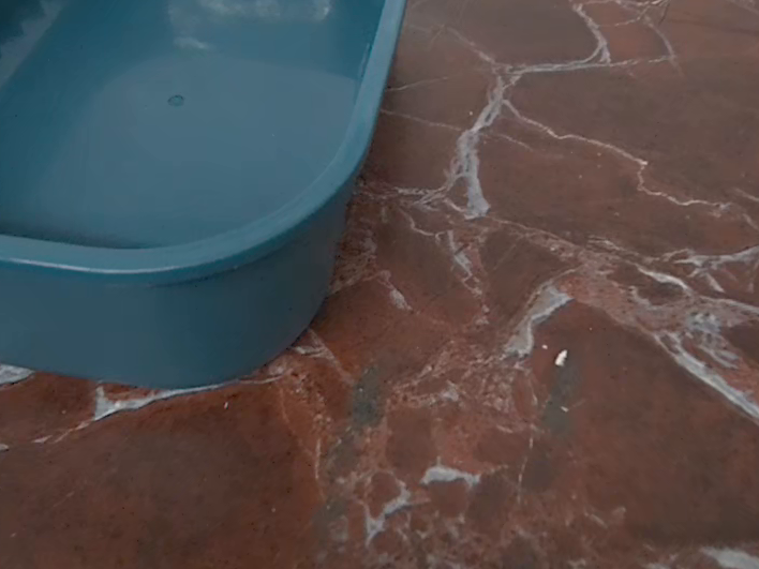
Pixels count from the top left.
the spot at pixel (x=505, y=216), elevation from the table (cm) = 0.0
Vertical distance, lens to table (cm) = 17.7
